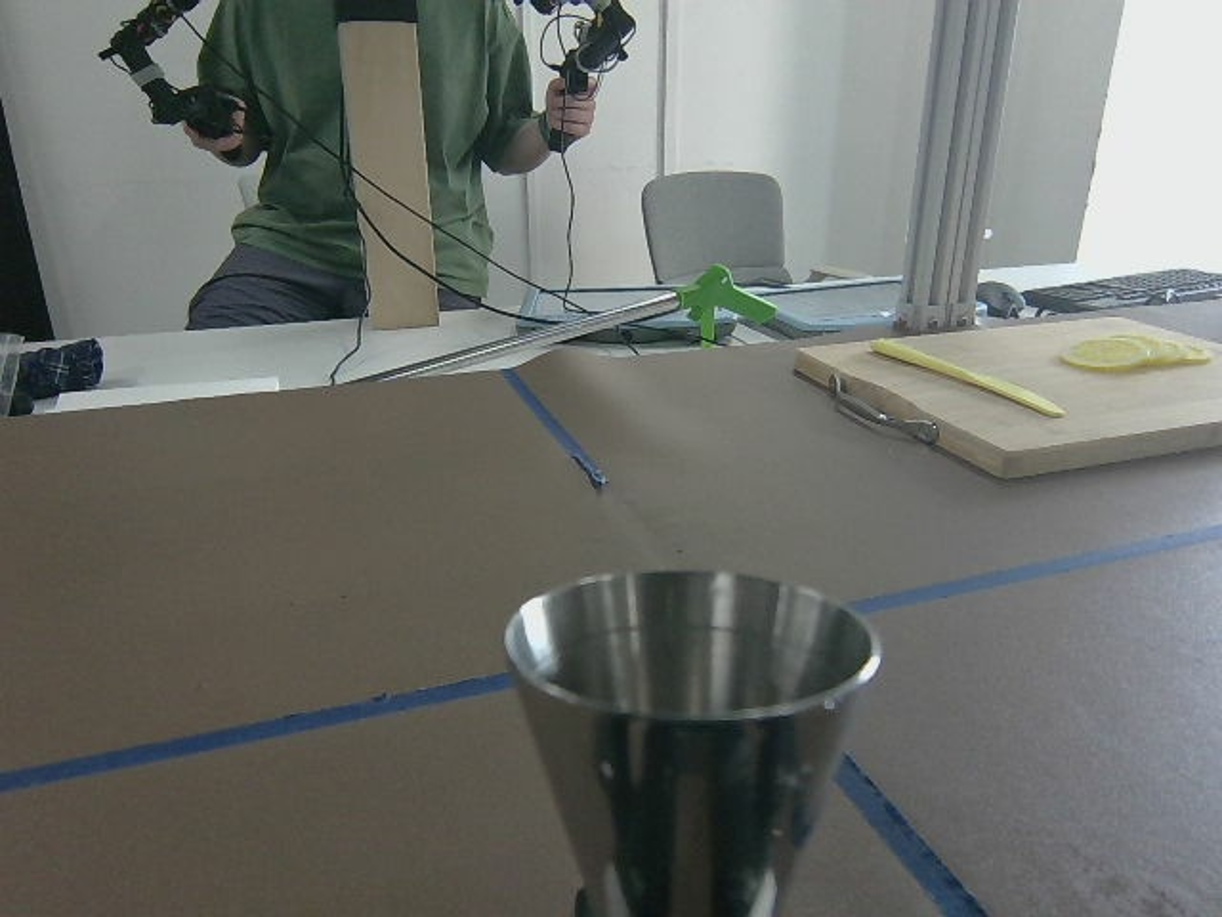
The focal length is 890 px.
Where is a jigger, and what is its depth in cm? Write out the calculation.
Location: (676, 772)
Edges: (537, 744), (841, 744)
Size in the image = 841 - 537 = 304 px
Actual size ≈ 5.7 cm
Depth = focal length · actual size / size in the image = 890 · 5.7 / 304 = 16.7 cm
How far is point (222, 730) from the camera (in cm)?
30.1
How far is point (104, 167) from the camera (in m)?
2.12
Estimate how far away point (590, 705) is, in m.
0.16
